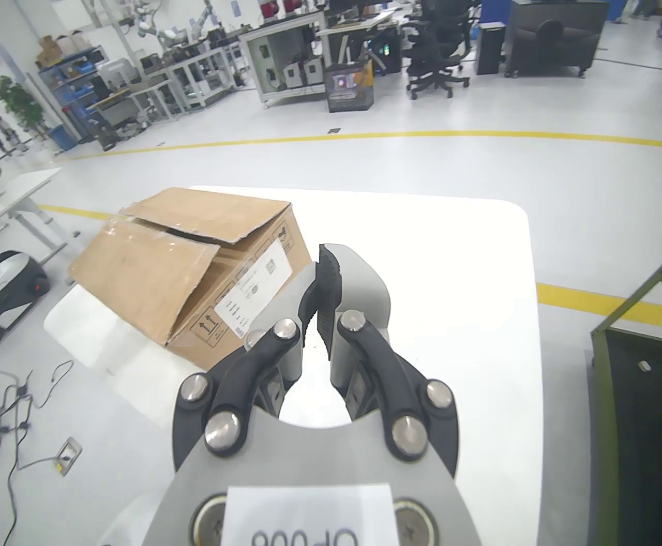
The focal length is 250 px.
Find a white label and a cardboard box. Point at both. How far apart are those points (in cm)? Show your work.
White label: pixel (260, 283), depth ≈ 33.4 cm
Cardboard box: pixel (196, 264), depth ≈ 28.0 cm
Offset across the image ≈ 6.5 cm
Depth offset = 33.4 − 28.0 = 5.4 cm
Distance = √(offset across the image² + depth offset²) = √(6.5² + 5.4²) = 8.5 cm
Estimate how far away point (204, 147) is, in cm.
292.7
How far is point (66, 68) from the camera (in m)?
3.768
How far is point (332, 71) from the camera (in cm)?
251.8
